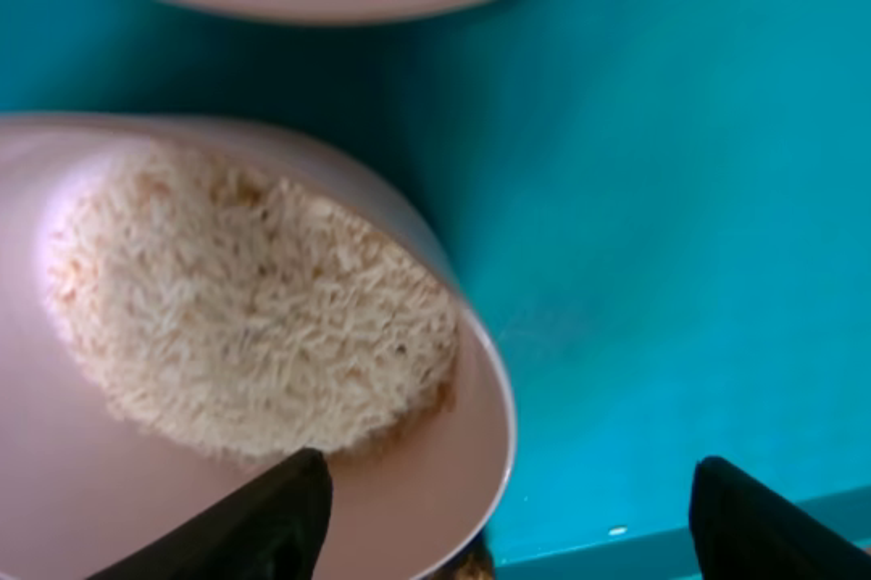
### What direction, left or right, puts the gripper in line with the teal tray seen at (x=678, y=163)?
Right

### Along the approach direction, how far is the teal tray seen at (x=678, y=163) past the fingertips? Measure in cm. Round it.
Approximately 5 centimetres

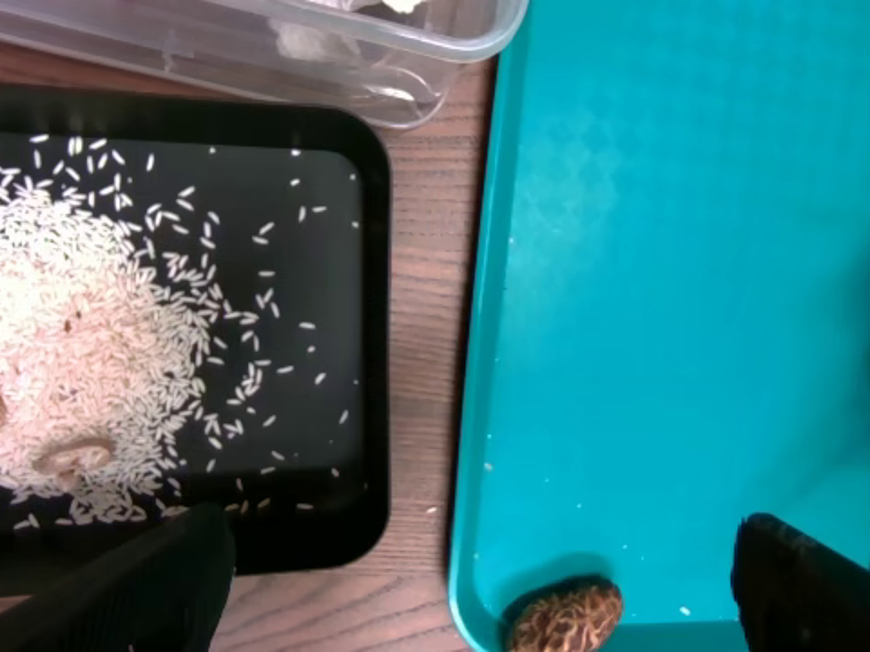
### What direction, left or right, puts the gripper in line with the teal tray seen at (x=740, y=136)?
Right

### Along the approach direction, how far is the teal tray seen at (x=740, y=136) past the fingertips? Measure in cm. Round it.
Approximately 25 centimetres

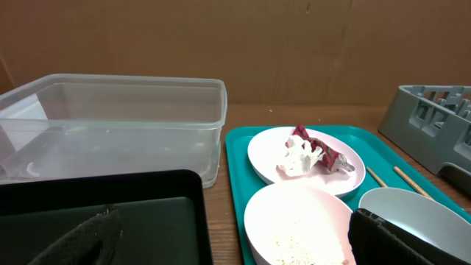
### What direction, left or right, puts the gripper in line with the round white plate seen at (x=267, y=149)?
Right

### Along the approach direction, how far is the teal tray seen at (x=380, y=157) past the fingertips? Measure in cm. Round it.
Approximately 30 centimetres

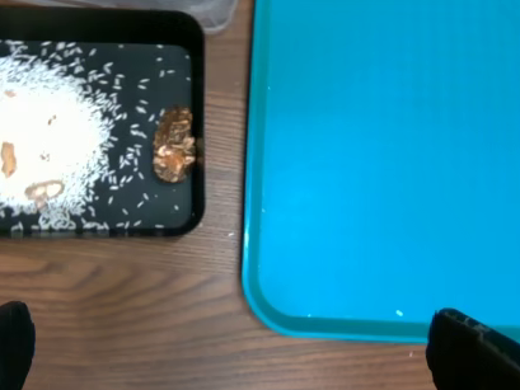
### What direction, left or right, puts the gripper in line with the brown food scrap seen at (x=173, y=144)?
Left

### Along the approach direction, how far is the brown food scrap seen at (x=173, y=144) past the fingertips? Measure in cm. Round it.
Approximately 24 centimetres

